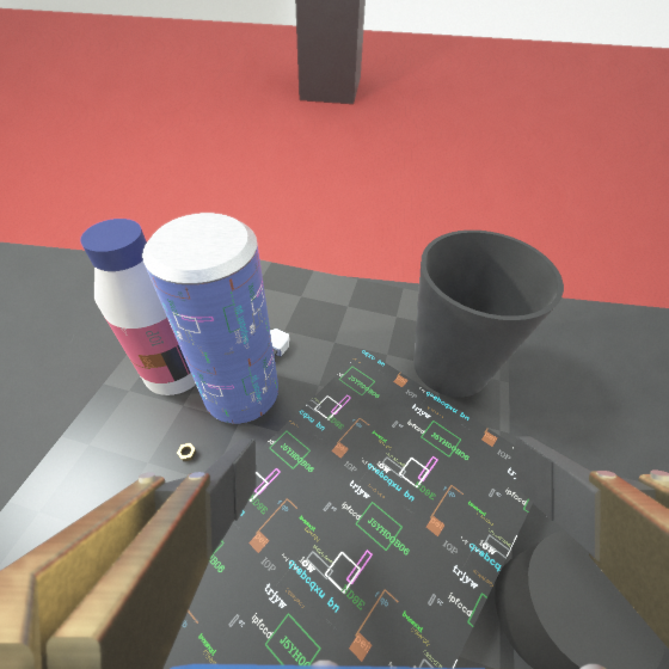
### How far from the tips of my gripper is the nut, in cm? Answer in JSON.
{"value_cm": 15.2}

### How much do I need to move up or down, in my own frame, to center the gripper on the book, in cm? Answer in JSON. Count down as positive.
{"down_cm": 5.6}

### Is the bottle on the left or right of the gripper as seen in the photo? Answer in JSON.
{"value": "left"}

